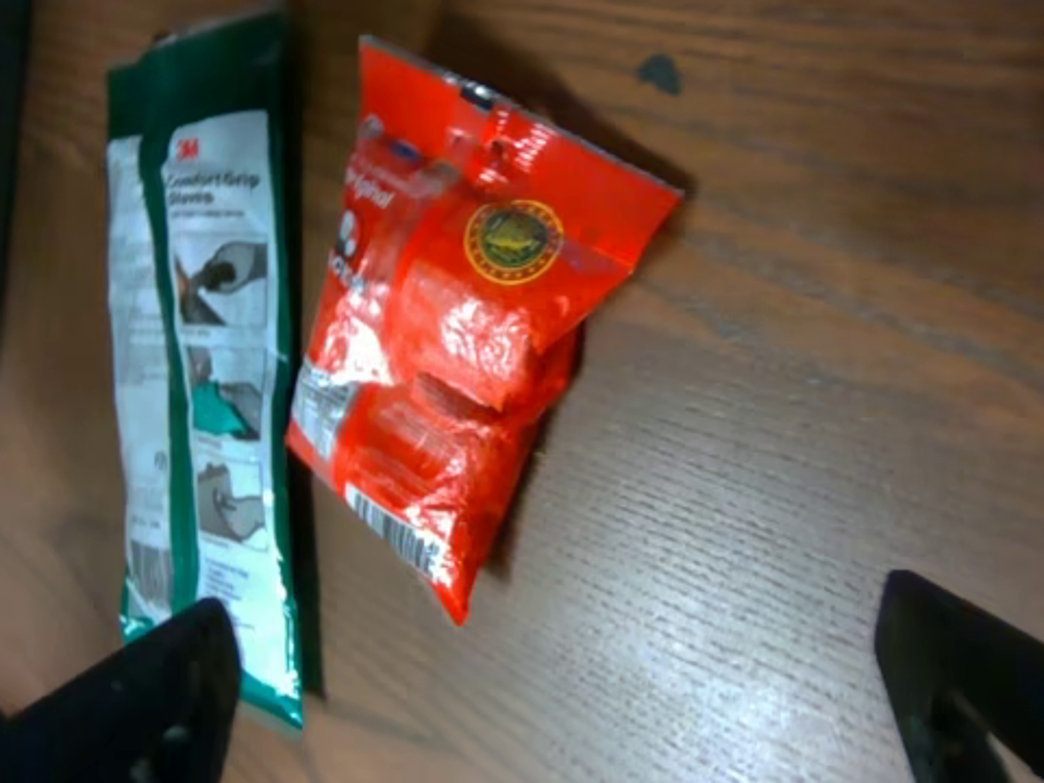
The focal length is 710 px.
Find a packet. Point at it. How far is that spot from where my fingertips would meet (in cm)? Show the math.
Where the fingertips would meet: pixel (537, 647), depth ≈ 9.5 cm
Packet: pixel (499, 220), depth ≈ 20.9 cm
Forward = object depth - fingertip depth = 20.9 - 9.5 = 11.4 cm
Right of the fingertips ≈ -1.2 cm
Down from the fingertips ≈ -8.4 cm
Total distance = √(forward² + right² + down²) = √(11.4² + (-1.2)² + (-8.4)²) = 14.2 cm
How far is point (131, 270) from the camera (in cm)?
33.2
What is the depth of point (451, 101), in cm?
21.8
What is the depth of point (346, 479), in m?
0.246
